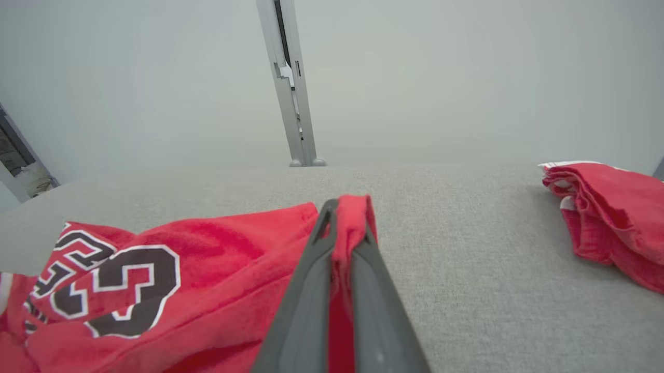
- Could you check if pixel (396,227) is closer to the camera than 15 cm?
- nope
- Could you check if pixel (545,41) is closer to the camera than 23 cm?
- nope
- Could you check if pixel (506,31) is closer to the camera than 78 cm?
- yep
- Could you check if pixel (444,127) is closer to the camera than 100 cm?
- yep
